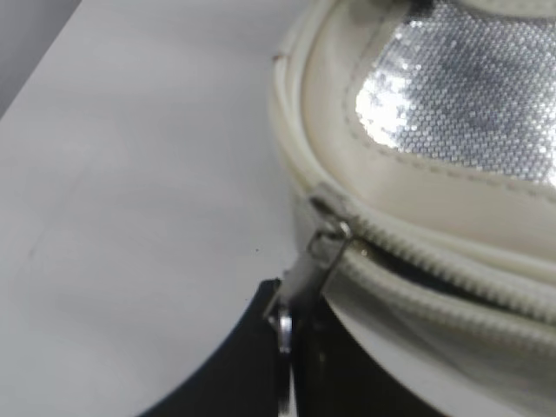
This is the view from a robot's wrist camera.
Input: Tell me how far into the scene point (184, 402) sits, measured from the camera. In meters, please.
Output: 0.064
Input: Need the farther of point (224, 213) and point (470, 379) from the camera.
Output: point (224, 213)
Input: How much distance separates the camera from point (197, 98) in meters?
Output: 0.270
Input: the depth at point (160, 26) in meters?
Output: 0.301
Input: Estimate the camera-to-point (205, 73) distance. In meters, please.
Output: 0.275
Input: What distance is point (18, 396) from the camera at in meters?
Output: 0.220
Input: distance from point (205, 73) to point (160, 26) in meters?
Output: 0.059
